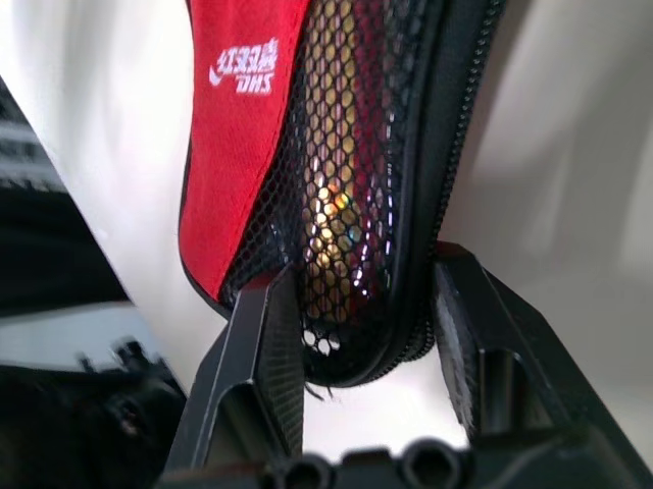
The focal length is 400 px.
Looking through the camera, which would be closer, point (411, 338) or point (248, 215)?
point (411, 338)

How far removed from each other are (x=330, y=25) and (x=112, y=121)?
18.2 cm

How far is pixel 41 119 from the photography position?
0.302 meters

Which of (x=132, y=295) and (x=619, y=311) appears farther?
(x=132, y=295)

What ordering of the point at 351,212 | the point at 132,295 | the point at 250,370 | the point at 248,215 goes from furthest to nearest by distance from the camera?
the point at 132,295, the point at 248,215, the point at 351,212, the point at 250,370

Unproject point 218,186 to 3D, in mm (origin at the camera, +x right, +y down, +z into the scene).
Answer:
(-35, -20, 138)

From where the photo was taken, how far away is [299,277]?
0.101 m

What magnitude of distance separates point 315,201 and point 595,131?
0.062m

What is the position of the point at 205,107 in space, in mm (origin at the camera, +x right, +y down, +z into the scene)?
(-42, -51, 147)

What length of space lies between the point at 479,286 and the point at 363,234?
0.083ft

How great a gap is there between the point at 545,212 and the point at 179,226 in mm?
134

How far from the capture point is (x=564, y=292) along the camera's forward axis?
8.3 cm

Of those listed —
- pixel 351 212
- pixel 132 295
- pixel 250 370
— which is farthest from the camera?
pixel 132 295

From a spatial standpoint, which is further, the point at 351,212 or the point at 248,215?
the point at 248,215

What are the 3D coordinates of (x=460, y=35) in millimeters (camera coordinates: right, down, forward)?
(28, -43, 81)

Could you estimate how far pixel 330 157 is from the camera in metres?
0.094

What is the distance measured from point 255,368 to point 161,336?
0.437 ft

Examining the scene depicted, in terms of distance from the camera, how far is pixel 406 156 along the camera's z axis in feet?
0.263

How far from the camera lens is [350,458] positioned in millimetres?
60

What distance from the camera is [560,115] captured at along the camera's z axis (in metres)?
0.086

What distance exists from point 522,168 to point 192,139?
12.1 centimetres

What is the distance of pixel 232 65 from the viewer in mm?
135

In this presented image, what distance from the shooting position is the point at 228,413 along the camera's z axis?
6.2 centimetres
